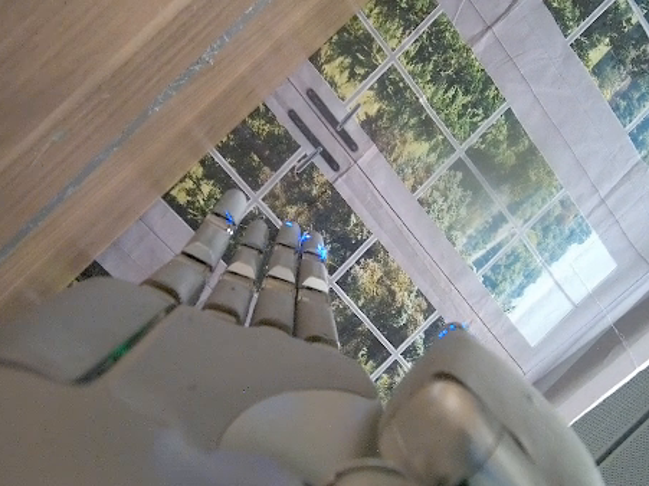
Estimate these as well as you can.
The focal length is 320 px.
Operator: What's the camera depth reading for point (274, 131)? Measure in cm. Roughly is fine. Reply in plain English.
Robot: In this image, the depth of point (274, 131) is roughly 55 cm.
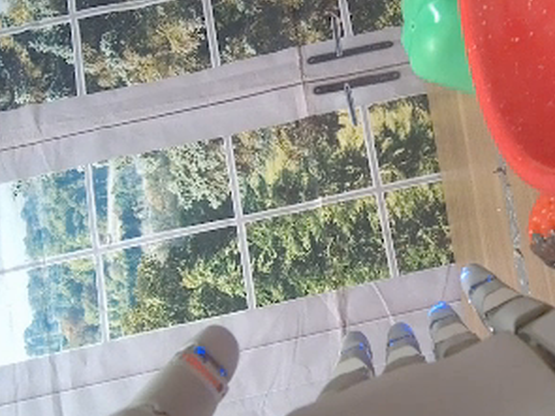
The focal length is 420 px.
Operator: What's the camera depth reading for point (258, 208)? Measure in cm. Roughly is fine. Reply in plain English.
Robot: In this image, the depth of point (258, 208) is roughly 61 cm.
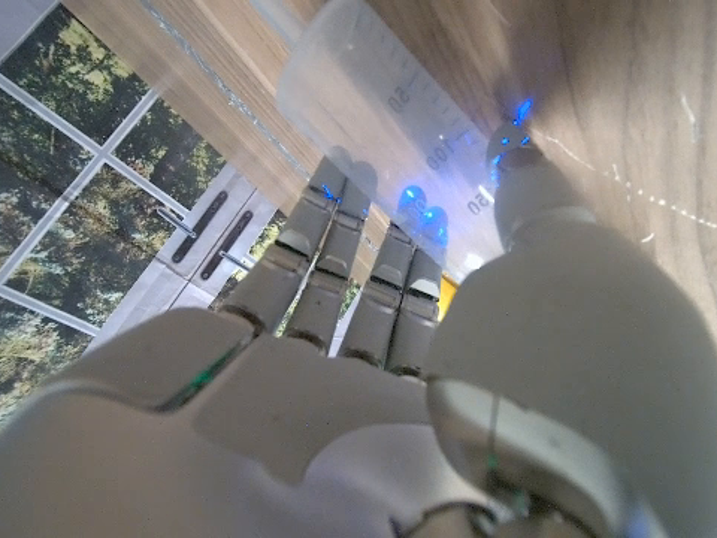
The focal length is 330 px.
Operator: What's the camera depth reading for point (141, 215)? Measure in cm. Roughly is fine. Reply in plain English.
Robot: In this image, the depth of point (141, 215) is roughly 51 cm.
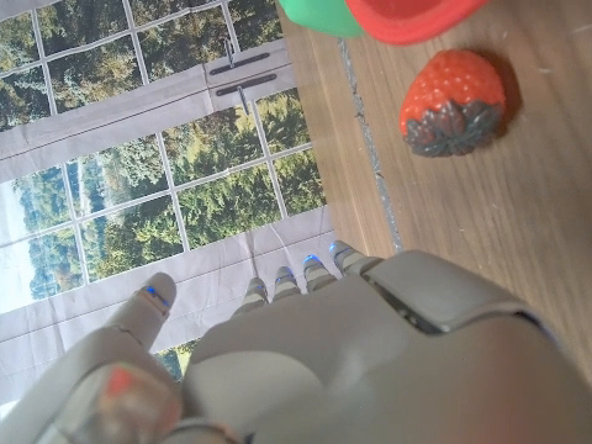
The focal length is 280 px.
Operator: What's the camera depth reading for point (217, 157)? Measure in cm. Roughly is fine. Reply in plain English.
Robot: In this image, the depth of point (217, 157) is roughly 54 cm.
